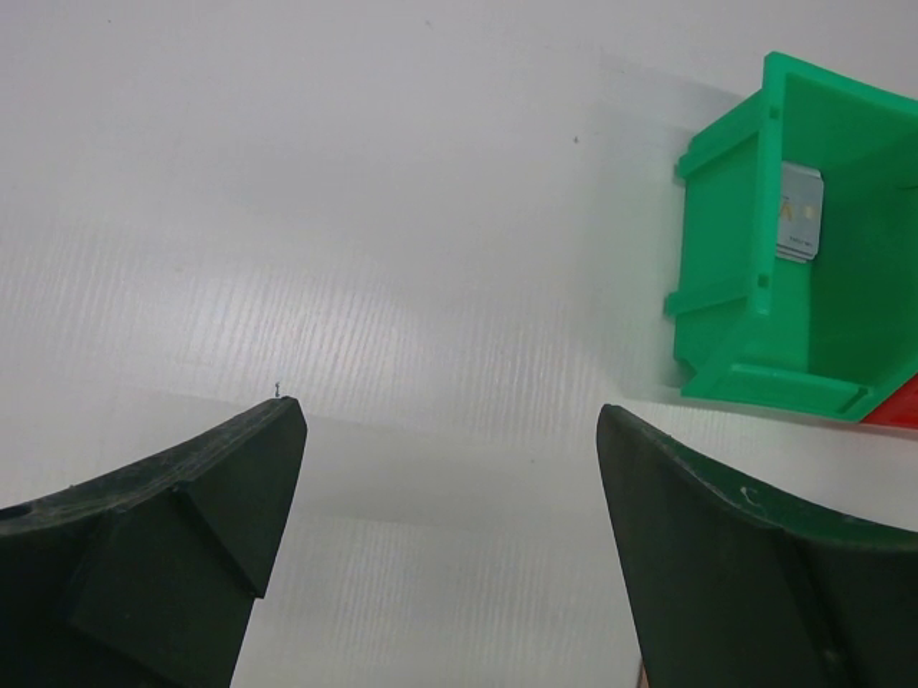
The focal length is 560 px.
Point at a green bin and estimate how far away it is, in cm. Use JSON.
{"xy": [818, 336], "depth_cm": 36.0}
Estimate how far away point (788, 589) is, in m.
0.059
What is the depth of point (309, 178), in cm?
30.0
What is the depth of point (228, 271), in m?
0.285
